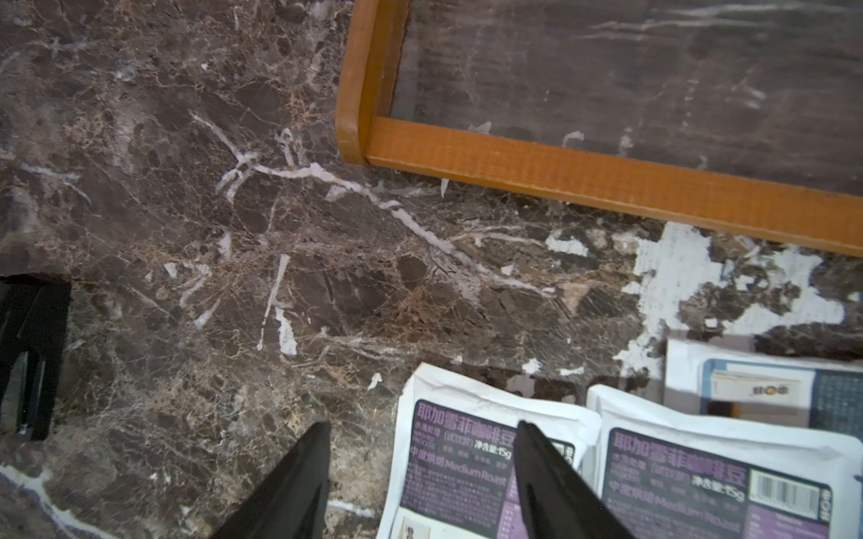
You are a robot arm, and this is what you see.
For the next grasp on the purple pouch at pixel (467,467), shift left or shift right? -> right
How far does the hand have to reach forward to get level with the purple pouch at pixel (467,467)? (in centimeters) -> 3.2
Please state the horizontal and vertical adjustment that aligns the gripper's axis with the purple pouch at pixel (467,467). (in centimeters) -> right by 2.4, down by 6.7
